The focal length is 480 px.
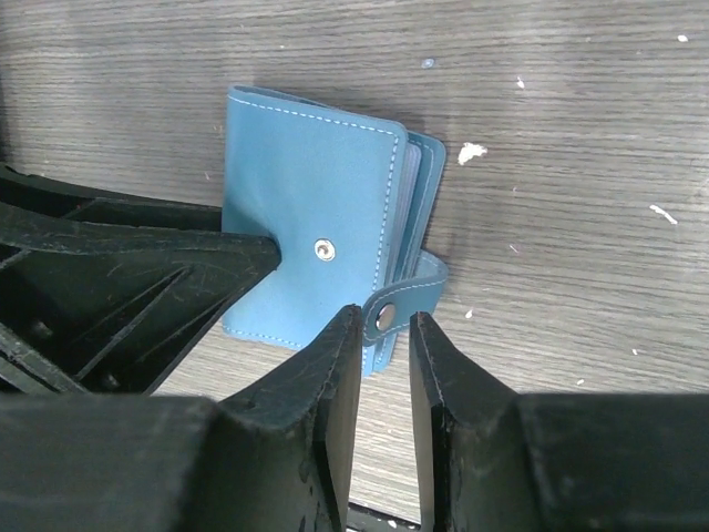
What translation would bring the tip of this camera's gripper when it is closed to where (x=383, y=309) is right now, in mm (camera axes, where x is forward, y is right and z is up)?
(11, 1, 3)

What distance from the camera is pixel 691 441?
3.1 centimetres

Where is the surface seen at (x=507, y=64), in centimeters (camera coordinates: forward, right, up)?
(14.7, 4.9, 6.3)

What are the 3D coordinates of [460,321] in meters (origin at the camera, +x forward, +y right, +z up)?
(0.189, 0.043, -0.022)

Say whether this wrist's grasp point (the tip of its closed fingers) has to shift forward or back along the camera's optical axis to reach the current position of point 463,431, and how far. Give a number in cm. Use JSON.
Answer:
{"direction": "back", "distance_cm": 10.1}

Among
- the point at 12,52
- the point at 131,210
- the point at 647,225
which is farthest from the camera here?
the point at 12,52

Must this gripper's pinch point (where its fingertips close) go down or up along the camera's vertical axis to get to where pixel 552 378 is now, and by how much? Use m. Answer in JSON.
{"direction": "down", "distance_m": 0.027}

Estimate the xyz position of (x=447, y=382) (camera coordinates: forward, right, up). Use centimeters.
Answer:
(8.7, 1.7, -2.2)

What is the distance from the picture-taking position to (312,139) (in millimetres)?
165

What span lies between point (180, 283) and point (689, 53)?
0.565ft

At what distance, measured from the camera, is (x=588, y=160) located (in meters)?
0.147

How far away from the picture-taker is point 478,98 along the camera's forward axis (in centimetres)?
15.5

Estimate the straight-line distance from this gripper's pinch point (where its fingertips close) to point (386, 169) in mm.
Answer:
50

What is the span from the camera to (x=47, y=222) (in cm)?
13.8

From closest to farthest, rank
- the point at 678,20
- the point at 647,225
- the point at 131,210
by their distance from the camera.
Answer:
the point at 678,20 → the point at 647,225 → the point at 131,210

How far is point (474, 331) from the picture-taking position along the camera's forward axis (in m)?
0.188

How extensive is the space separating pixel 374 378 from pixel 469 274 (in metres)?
0.072

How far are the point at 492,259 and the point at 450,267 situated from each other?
0.017m

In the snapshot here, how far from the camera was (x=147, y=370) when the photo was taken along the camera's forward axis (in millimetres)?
169

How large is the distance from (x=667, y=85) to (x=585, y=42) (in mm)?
27

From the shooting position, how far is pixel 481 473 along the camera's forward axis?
0.163ft

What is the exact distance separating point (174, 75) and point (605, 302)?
0.190 m

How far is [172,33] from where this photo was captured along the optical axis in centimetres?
19.6

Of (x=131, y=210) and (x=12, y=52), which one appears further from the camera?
(x=12, y=52)

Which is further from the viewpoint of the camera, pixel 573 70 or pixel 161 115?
pixel 161 115

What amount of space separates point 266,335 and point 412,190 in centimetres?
9.2
